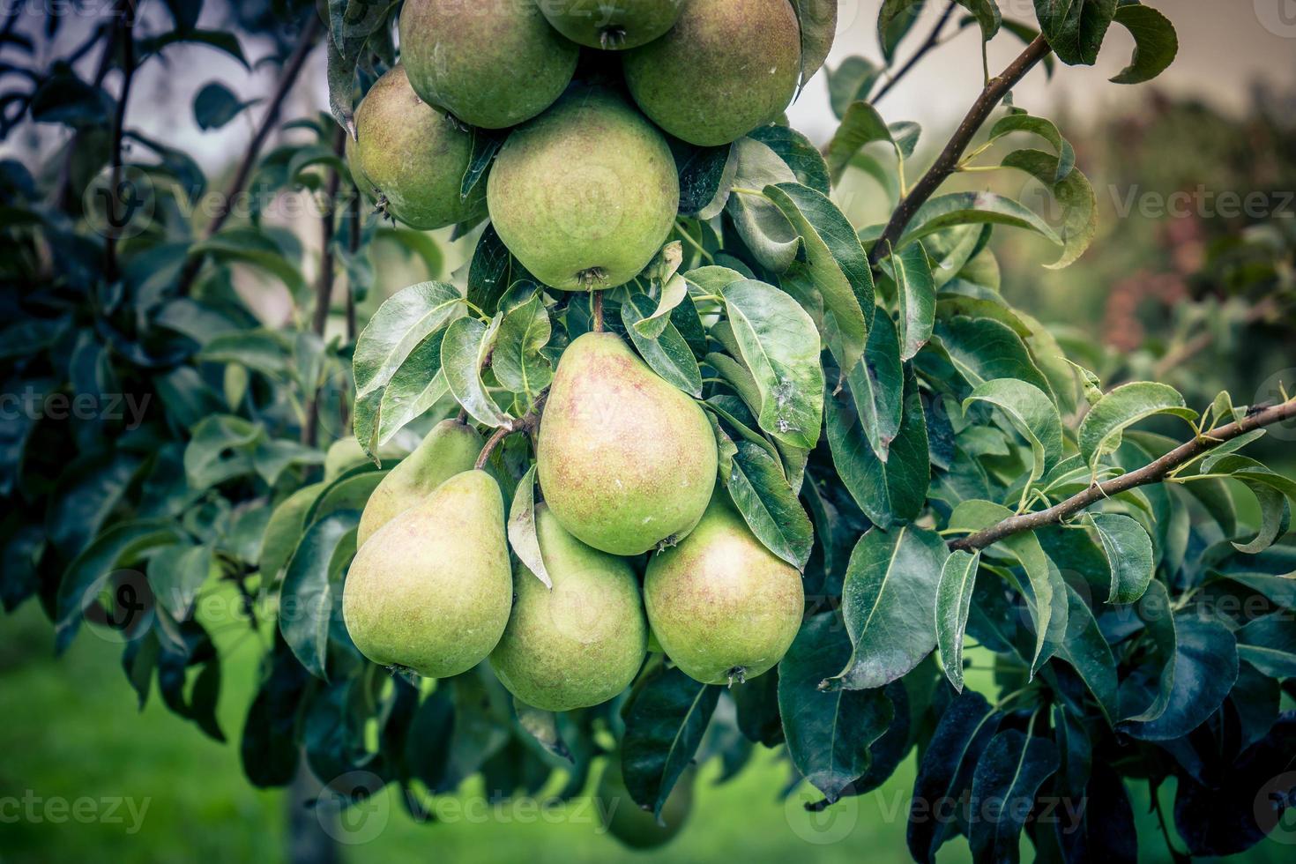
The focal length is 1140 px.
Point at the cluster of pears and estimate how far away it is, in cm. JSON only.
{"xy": [584, 549], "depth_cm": 45.7}
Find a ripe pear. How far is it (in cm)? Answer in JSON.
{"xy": [621, 450], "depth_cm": 41.7}
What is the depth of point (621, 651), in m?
0.45
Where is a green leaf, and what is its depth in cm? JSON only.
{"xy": [829, 271], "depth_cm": 45.4}
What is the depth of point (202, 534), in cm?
68.4
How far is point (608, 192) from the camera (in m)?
0.43
